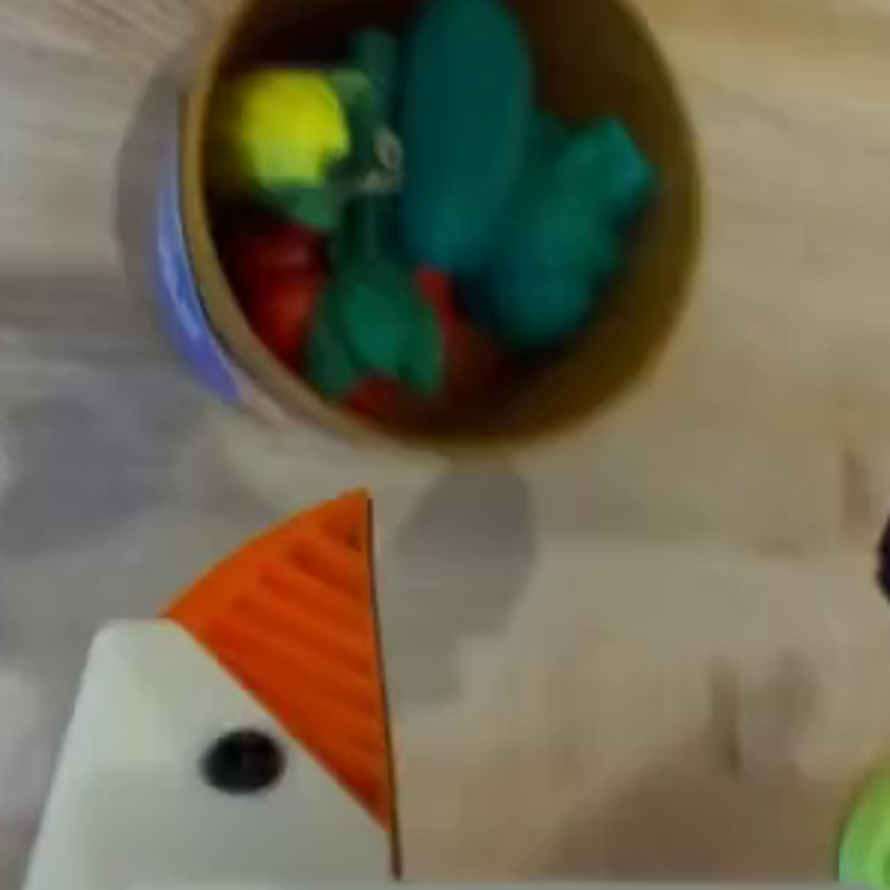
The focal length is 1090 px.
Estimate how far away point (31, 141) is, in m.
0.32
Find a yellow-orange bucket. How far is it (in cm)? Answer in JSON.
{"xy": [213, 279], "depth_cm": 23.9}
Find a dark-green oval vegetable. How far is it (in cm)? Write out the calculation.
Location: (470, 85)
Opposite edges: (401, 132), (536, 132)
Apparent span = 536 - 401 = 135 px
Real span ~ 3.4 cm
Distance from the camera = focal length * real span / apparent span = 1090 * 3.4 / 135 = 27.5 cm
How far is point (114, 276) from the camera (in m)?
0.33
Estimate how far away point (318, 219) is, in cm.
25.1
